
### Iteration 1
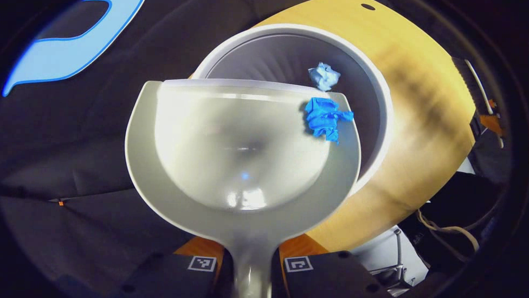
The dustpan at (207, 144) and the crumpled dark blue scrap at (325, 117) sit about 10.6 cm from each other.
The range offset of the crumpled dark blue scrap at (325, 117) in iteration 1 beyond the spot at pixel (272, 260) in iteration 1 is 6.4 cm.

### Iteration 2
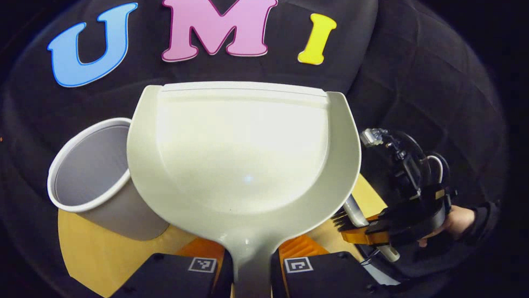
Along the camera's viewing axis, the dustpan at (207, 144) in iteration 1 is 14.3 cm out.
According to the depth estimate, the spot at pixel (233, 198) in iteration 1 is 13.7 cm from the camera.
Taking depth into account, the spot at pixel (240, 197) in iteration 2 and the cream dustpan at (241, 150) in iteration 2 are 4.5 cm apart.
